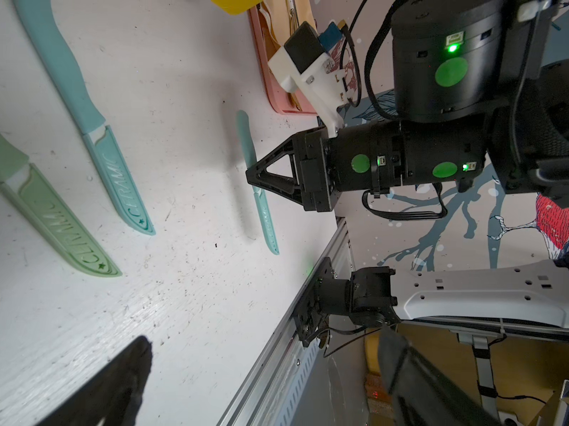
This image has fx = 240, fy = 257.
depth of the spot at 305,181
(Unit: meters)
0.207 meters.
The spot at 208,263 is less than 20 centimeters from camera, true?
No.
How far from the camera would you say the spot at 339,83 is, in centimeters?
20.0 centimeters.
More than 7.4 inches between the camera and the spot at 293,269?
Yes.
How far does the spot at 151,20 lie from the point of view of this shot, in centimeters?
21.4 centimeters.
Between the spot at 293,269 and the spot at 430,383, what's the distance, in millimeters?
363 millimeters.
